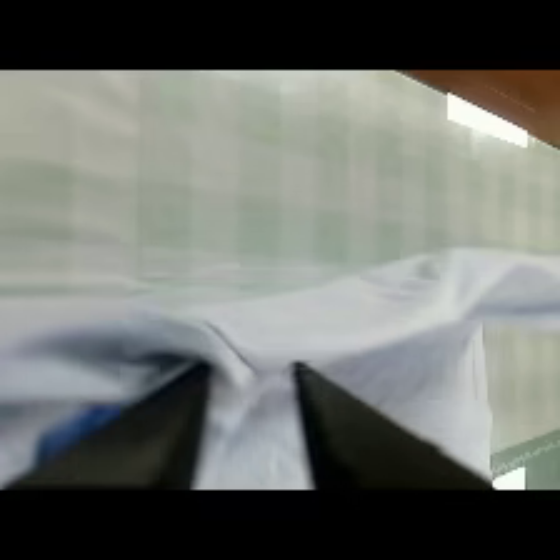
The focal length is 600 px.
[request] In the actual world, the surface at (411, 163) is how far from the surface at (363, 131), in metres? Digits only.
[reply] 0.065
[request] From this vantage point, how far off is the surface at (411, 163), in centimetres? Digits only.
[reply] 51.5
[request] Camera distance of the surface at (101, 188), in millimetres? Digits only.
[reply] 324
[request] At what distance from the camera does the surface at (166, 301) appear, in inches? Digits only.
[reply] 13.8
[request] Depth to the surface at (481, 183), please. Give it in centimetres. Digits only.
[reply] 59.0
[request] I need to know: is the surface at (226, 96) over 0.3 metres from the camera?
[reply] Yes
